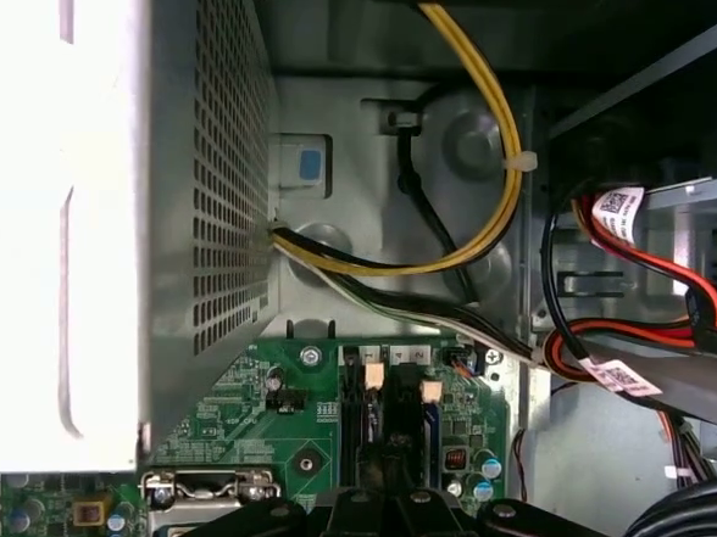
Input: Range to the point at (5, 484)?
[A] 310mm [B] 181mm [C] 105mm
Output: B
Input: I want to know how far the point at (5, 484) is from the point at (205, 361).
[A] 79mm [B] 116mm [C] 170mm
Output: C
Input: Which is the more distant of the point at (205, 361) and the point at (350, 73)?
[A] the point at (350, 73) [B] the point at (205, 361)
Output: A
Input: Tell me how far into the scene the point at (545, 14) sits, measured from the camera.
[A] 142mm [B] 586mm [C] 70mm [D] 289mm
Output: A
